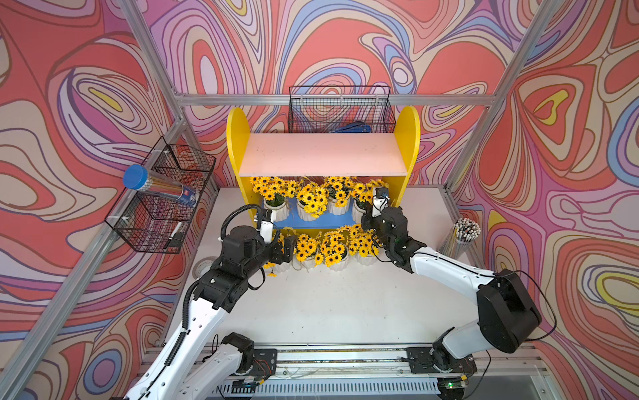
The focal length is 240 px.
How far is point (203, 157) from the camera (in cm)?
86.8
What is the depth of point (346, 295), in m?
0.886
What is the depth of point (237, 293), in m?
0.495
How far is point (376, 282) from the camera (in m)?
0.916
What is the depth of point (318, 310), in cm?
85.3
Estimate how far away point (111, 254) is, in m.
0.649
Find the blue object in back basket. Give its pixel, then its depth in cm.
(358, 127), 90.3 cm
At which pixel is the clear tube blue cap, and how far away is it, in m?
(136, 177), 0.640 m
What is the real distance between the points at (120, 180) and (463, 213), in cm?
132.0
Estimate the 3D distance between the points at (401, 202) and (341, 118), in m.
0.438
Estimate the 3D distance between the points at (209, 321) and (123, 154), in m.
0.560
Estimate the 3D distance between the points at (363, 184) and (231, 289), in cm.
51.9
